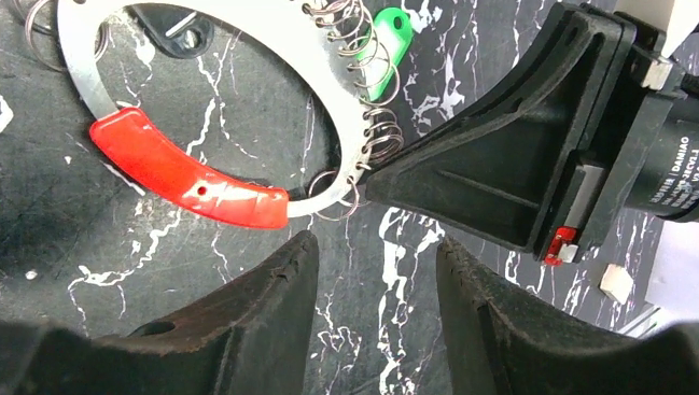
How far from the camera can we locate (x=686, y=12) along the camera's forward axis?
0.492ft

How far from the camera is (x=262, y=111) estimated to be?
193 millimetres

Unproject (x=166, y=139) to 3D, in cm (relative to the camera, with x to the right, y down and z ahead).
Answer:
(-6.4, -2.1, 16.8)

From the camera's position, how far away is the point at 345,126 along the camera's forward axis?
212mm

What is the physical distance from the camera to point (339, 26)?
7.86 inches

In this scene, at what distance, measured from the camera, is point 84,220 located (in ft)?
0.535

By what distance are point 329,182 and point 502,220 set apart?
3.23 inches

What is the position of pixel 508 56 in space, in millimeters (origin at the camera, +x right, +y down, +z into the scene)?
(102, -90, 289)

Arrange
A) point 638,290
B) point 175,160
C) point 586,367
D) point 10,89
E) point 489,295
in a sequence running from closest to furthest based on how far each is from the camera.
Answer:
point 586,367 → point 489,295 → point 10,89 → point 175,160 → point 638,290

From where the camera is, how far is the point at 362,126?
8.53 inches

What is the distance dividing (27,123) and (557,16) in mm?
196

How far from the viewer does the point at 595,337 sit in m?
0.061

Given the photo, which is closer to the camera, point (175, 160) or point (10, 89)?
point (10, 89)

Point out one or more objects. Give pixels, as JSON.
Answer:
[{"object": "keyring", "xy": [187, 172]}]

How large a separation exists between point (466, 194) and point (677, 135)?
84 millimetres

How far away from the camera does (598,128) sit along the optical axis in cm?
17.0

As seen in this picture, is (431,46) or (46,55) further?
(431,46)

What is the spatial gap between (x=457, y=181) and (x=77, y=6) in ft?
0.490
